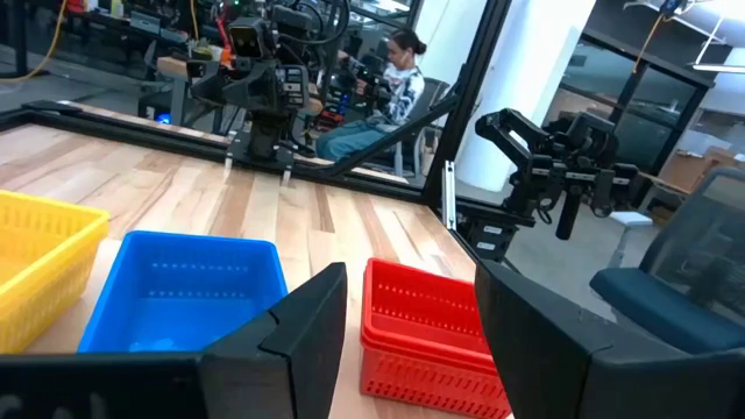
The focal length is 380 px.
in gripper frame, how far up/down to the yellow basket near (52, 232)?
2.4 inches down
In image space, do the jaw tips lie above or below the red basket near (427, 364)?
above
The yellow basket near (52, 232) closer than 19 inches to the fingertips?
yes
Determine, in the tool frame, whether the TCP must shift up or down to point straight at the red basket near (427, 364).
down
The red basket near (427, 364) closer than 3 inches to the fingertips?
no
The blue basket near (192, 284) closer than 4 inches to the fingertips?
no
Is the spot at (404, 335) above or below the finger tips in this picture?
below
